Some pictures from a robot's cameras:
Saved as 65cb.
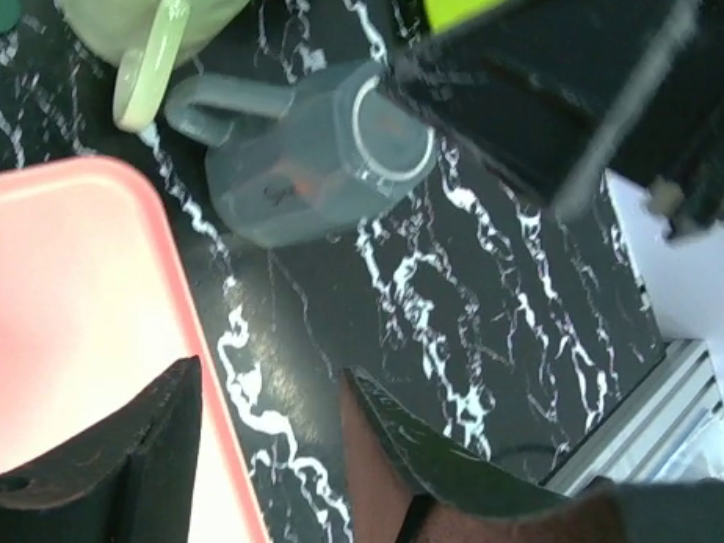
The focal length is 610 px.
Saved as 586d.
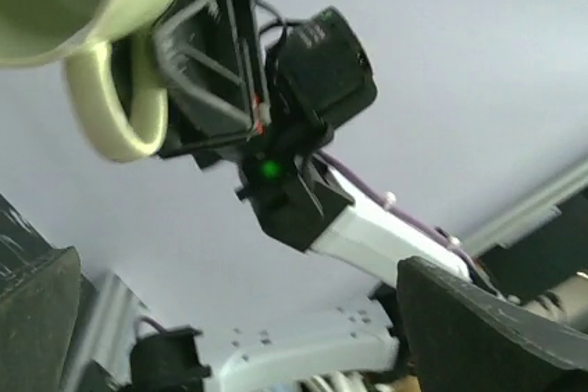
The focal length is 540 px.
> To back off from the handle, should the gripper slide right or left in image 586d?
right
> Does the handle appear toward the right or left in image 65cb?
left
